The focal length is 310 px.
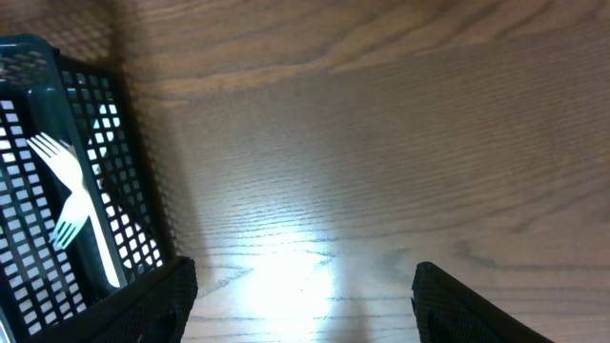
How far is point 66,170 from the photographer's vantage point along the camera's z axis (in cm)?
29.5

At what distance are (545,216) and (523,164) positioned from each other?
56 millimetres

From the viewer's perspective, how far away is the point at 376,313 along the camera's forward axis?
1.069 ft

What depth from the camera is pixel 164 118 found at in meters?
0.31

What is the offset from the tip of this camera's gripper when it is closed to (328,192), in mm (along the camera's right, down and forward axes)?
(26, -12, 209)

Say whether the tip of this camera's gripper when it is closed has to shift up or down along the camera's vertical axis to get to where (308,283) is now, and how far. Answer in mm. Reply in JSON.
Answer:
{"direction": "down", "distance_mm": 85}

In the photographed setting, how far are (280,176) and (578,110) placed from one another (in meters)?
0.27

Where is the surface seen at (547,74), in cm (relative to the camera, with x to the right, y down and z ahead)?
(21.1, -8.2, 26.3)

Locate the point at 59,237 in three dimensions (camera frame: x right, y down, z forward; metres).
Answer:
(-0.248, 0.069, 0.313)

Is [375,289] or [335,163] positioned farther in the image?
[375,289]

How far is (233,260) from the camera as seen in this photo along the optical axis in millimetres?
330

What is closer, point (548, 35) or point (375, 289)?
point (548, 35)

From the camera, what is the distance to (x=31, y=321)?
285 millimetres

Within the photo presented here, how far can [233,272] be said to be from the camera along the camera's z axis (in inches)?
13.13

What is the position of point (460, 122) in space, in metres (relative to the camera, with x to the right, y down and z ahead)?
(0.143, -0.043, 0.278)

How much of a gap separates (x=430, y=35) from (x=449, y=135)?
90 millimetres

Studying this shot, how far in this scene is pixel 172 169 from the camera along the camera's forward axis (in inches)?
12.45

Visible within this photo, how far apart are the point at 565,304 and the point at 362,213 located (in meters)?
0.22

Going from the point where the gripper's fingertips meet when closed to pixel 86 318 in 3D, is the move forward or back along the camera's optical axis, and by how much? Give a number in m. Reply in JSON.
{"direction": "back", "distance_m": 0.037}

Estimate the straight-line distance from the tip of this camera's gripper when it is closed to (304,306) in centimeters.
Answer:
26.3

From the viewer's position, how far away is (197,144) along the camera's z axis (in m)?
0.31

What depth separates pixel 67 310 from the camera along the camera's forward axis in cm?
31.6

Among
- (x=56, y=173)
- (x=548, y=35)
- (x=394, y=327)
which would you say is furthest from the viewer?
(x=394, y=327)

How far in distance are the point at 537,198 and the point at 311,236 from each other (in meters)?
0.21

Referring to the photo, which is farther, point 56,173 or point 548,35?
point 56,173

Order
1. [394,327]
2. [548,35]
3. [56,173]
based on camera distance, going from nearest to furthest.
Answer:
[548,35], [56,173], [394,327]

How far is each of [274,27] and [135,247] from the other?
238mm
